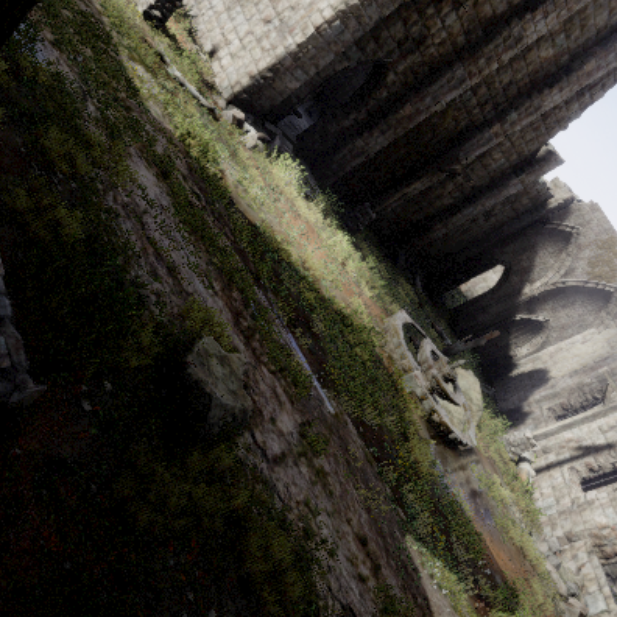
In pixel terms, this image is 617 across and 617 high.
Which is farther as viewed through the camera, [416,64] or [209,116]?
[416,64]

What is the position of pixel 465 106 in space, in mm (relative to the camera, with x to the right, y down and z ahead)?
(5833, -7710, 19010)

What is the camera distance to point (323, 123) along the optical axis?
17.5 meters

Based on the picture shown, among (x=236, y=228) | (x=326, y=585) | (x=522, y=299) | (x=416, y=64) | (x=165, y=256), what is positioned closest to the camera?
(x=326, y=585)

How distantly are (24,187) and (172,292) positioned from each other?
97.5 inches

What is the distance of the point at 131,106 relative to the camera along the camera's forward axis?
918 cm

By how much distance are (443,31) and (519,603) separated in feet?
51.0

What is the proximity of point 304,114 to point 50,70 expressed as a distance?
1715 cm

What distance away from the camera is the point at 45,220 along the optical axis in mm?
5603

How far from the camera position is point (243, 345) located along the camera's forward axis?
8096 mm

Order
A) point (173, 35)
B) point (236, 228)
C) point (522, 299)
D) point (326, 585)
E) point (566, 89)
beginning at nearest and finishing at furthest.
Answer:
point (326, 585), point (236, 228), point (173, 35), point (566, 89), point (522, 299)

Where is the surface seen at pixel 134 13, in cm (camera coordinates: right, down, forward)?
(-469, -798, 1230)

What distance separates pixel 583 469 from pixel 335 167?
15002 millimetres

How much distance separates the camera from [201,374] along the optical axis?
21.0ft

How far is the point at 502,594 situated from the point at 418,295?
16.7 metres

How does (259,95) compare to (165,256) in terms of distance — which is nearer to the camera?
(165,256)

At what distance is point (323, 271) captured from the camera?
13.1 metres

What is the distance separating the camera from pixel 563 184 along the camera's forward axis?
27.9 meters

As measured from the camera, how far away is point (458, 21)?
15346mm

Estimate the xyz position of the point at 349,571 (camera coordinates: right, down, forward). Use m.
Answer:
(0.51, 3.59, 7.41)

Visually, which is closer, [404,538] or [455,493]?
[404,538]

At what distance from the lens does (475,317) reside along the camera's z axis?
31.6 meters

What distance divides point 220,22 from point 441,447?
15.0m
